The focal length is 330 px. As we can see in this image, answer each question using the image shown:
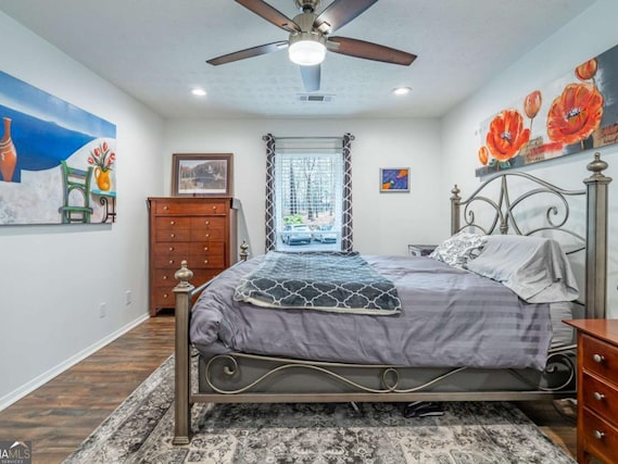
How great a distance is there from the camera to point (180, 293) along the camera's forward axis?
166cm

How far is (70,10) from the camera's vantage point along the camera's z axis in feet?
6.91

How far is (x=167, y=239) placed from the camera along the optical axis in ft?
12.9

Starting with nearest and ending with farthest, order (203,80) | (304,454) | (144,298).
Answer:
(304,454), (203,80), (144,298)

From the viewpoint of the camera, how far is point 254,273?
212 cm

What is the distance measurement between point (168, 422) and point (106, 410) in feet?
1.49

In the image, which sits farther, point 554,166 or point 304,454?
point 554,166

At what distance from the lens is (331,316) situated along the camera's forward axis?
1747 mm

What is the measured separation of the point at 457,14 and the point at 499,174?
145 cm

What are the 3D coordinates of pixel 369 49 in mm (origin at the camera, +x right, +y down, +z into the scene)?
(378, -1135, 2062)

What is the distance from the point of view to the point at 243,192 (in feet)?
14.6

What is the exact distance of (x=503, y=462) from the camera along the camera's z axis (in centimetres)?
157

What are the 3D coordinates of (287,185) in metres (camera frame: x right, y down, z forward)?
(-0.29, -0.63, 4.47)

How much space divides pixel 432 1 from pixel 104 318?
3.70 m

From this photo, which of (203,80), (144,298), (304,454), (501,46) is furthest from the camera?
(144,298)

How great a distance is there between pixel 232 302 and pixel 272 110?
2.93 m

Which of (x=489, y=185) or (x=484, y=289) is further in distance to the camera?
(x=489, y=185)

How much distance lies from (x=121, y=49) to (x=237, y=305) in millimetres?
2278

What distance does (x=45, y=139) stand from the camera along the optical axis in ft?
7.94

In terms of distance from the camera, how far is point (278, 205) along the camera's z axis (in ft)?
14.6

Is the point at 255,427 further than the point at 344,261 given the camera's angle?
No

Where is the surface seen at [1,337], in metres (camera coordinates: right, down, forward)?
(-1.97, 0.67, 2.12)

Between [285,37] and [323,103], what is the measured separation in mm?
1410
